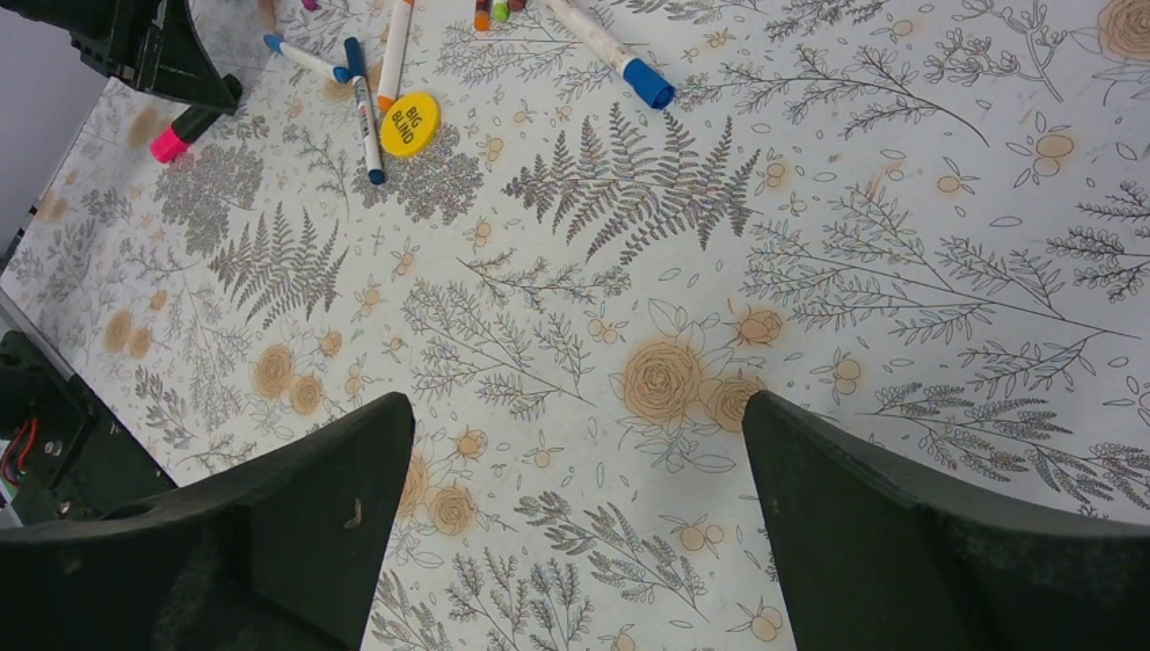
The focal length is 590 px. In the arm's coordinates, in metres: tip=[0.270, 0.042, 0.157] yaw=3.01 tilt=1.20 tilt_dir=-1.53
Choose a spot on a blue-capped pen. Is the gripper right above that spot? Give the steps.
Blue-capped pen: pixel (357, 68)
Spot straight below the gripper: (710, 451)
Error right in the image: about -0.253 m
Error up in the image: about 0.300 m
Image right, in the arm's axes = (cos(yaw), sin(yaw)) = (cos(3.01), sin(3.01)) = (-0.991, 0.131)
Image up, in the arm's axes = (-sin(yaw), cos(yaw)) = (-0.131, -0.991)
Move = error right * image right + error up * image up = -0.253 * (-0.991, 0.131) + 0.300 * (-0.131, -0.991) = (0.211, -0.330) m
Goal = tip + move = (0.270, 0.042) + (0.211, -0.330) = (0.481, -0.288) m
Distance to move = sqrt(0.211^2 + (-0.330)^2) = 0.392 m
Lined up (within 0.02 m)? 0.392 >= 0.02, so no
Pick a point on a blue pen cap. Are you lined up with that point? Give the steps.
Blue pen cap: pixel (657, 91)
Spot straight below the gripper: (710, 451)
Error right in the image: about -0.013 m
Error up in the image: about 0.198 m
Image right, in the arm's axes = (cos(yaw), sin(yaw)) = (cos(3.01), sin(3.01)) = (-0.991, 0.131)
Image up, in the arm's axes = (-sin(yaw), cos(yaw)) = (-0.131, -0.991)
Move = error right * image right + error up * image up = -0.013 * (-0.991, 0.131) + 0.198 * (-0.131, -0.991) = (-0.013, -0.198) m
Goal = tip + move = (0.270, 0.042) + (-0.013, -0.198) = (0.257, -0.156) m
Distance to move = sqrt((-0.013)^2 + (-0.198)^2) = 0.198 m
Lined up (within 0.02 m)? 0.198 >= 0.02, so no
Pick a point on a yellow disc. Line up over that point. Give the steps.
Yellow disc: pixel (408, 129)
Spot straight below the gripper: (710, 451)
Error right in the image: about -0.197 m
Error up in the image: about 0.231 m
Image right, in the arm's axes = (cos(yaw), sin(yaw)) = (cos(3.01), sin(3.01)) = (-0.991, 0.131)
Image up, in the arm's axes = (-sin(yaw), cos(yaw)) = (-0.131, -0.991)
Move = error right * image right + error up * image up = -0.197 * (-0.991, 0.131) + 0.231 * (-0.131, -0.991) = (0.165, -0.255) m
Goal = tip + move = (0.270, 0.042) + (0.165, -0.255) = (0.435, -0.213) m
Distance to move = sqrt(0.165^2 + (-0.255)^2) = 0.304 m
Lined up before the move (within 0.02 m)? 0.304 >= 0.02, so no
